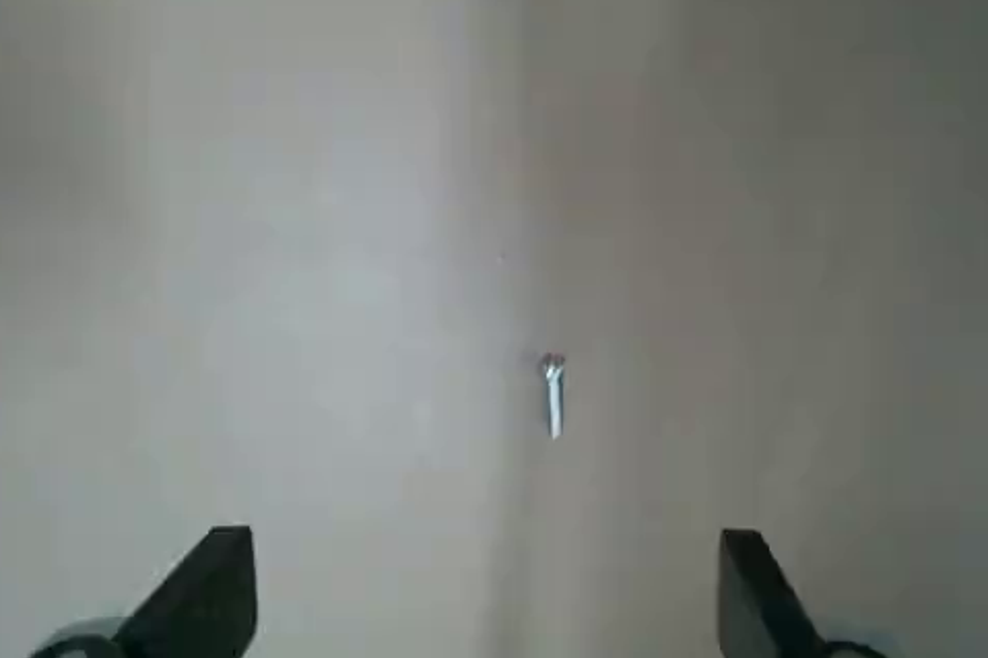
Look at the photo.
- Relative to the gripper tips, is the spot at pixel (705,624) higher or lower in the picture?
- In the picture, the spot at pixel (705,624) appears lower than the gripper tips.
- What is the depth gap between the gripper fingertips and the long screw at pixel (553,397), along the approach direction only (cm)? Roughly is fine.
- It's 17 cm.
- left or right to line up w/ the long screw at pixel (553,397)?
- Right, that's it.
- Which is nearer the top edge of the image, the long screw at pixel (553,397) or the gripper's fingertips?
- The long screw at pixel (553,397) is closer to the top edge than the gripper's fingertips.
